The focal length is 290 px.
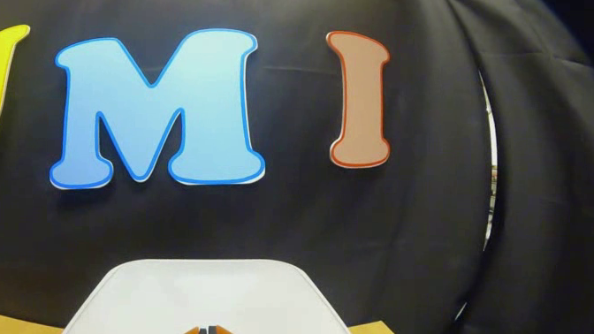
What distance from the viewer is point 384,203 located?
21.76 inches

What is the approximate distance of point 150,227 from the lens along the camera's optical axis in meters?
0.387

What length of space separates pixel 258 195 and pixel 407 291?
450 mm

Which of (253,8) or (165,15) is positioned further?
(253,8)

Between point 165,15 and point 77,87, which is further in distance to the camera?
point 165,15

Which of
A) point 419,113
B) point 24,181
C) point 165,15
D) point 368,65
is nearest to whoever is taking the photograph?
point 24,181

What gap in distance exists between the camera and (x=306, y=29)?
47.2cm

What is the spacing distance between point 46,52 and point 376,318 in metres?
0.944

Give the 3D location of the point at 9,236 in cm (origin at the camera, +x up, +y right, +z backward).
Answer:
(-12.1, -49.5, -28.5)

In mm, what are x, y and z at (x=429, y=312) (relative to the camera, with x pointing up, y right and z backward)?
(-375, 373, -573)

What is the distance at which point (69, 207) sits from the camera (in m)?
0.337

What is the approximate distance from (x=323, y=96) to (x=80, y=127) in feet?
1.319

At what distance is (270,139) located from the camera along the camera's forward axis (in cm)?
44.5

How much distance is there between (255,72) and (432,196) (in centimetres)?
45.3

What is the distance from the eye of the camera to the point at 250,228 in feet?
1.463

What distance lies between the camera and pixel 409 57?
1.839ft

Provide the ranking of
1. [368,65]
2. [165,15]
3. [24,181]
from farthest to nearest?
[368,65] → [165,15] → [24,181]

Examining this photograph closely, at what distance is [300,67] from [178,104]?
8.62 inches

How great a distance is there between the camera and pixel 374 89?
0.519 m

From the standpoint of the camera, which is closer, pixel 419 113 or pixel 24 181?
pixel 24 181

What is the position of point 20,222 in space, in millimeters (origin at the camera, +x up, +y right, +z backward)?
(-90, -460, -298)

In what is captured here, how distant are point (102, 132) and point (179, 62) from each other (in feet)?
0.566

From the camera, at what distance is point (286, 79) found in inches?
17.89
